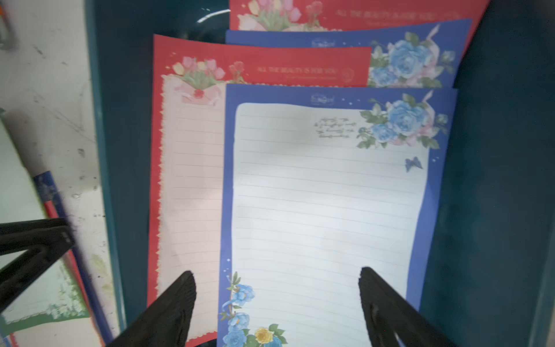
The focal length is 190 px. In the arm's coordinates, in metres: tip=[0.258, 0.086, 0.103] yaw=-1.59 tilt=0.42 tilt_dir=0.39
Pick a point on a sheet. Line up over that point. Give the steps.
Sheet: pixel (334, 158)
Spot straight below the gripper: (291, 225)
Error right in the image: about 0.034 m
Error up in the image: about 0.056 m
Image right, in the arm's axes = (cos(yaw), sin(yaw)) = (cos(-1.59), sin(-1.59)) = (-0.019, -1.000)
Image up, in the arm's axes = (-sin(yaw), cos(yaw)) = (1.000, -0.019)
Move = error right * image right + error up * image up = 0.034 * (-0.019, -1.000) + 0.056 * (1.000, -0.019) = (0.055, -0.035) m
Target = tip + move = (0.258, 0.086) + (0.055, -0.035) = (0.313, 0.051) m
Distance to move = sqrt(0.055^2 + (-0.035)^2) = 0.065 m
Lined up before the move (within 0.02 m)? 0.065 >= 0.02, so no
